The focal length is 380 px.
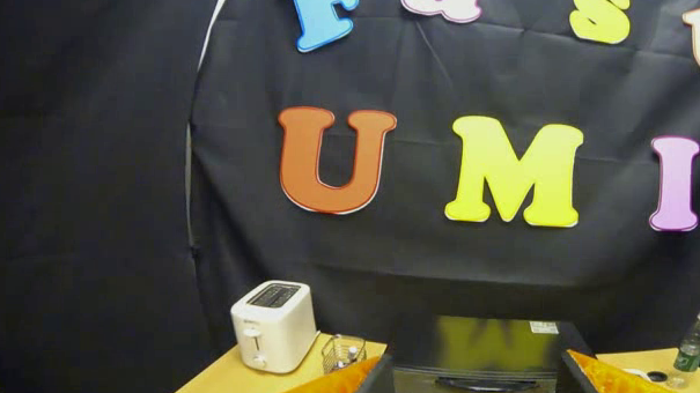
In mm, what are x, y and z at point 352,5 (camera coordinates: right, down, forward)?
(-39, -567, 871)

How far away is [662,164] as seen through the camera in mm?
647

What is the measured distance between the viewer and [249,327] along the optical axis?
61.3cm

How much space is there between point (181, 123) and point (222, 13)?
14.43 inches

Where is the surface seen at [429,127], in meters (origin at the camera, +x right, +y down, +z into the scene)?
(0.181, -0.184, 0.840)

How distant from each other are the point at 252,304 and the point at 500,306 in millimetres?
547

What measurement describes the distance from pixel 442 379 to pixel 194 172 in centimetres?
81.8

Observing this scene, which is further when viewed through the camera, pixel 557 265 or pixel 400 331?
pixel 557 265

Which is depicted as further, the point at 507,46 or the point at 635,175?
the point at 507,46

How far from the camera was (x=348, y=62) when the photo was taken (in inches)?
34.86

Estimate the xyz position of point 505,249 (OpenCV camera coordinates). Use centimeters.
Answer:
(35.0, 14.0, 78.3)

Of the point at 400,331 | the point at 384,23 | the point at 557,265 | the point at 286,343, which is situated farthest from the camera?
the point at 384,23

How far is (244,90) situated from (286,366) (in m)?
0.730

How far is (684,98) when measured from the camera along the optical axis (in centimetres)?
61.5

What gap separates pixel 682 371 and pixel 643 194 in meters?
0.492

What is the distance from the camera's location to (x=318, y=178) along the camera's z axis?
2.954 ft

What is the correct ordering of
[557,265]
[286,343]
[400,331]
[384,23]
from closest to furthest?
[400,331], [286,343], [557,265], [384,23]

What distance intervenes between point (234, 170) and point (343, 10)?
0.539 metres

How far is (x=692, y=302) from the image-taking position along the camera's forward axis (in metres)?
0.601

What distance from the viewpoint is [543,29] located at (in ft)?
2.469

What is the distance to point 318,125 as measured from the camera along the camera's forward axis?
2.950 feet

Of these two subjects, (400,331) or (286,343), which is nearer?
(400,331)

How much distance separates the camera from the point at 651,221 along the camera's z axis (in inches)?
25.86
